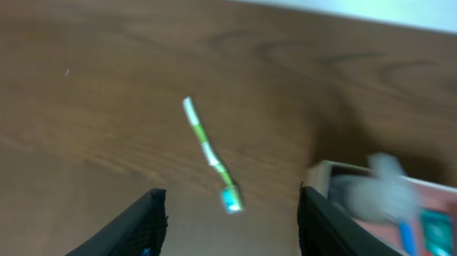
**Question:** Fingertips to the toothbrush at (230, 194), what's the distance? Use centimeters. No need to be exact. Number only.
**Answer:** 30

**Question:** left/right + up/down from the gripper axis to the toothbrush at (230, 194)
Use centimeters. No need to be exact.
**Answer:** right 1; down 21

